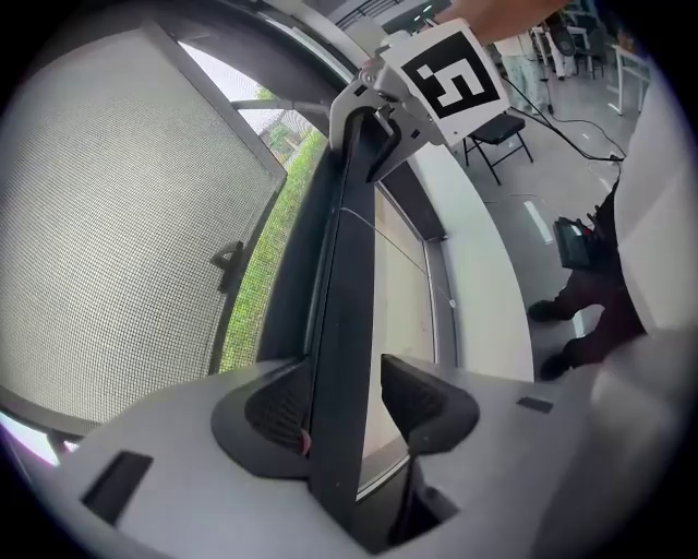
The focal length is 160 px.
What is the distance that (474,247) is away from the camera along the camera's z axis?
66.0cm

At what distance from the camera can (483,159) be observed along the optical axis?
3.629ft

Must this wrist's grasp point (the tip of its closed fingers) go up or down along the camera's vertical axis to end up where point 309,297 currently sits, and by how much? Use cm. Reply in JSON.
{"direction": "up", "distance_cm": 4.0}

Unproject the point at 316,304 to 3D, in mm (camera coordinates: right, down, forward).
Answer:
(-22, 18, 114)

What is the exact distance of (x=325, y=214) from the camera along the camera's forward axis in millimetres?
137

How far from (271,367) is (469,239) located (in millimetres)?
917

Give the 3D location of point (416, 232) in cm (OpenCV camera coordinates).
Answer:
(34.2, -23.0, 77.1)

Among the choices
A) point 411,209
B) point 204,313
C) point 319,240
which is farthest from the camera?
point 411,209

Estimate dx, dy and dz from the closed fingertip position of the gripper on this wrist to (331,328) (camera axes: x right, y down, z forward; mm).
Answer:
(-20, -18, 5)

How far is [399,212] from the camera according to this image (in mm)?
683

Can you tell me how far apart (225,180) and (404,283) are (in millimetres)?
723

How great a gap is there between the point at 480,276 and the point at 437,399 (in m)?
0.781

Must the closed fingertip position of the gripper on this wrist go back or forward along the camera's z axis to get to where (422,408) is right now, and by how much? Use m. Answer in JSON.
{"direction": "back", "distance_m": 0.054}

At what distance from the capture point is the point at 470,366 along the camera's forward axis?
0.505 m

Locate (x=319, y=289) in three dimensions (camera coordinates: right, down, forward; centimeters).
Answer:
(-2.1, 0.9, 11.7)

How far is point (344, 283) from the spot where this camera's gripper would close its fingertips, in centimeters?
5.4

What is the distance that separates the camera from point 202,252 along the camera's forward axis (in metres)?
0.290

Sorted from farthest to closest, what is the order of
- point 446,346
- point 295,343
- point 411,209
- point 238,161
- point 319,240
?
point 411,209
point 446,346
point 238,161
point 319,240
point 295,343

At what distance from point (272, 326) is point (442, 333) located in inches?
27.40

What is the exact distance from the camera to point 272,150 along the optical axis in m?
0.433

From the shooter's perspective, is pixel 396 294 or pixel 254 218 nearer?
pixel 254 218

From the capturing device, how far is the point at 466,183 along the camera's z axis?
0.791 meters

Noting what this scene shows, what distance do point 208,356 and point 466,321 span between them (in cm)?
84.3

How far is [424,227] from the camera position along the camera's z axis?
739mm

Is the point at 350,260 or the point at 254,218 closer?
the point at 350,260

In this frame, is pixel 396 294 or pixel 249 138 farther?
pixel 396 294

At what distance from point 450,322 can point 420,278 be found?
246 millimetres
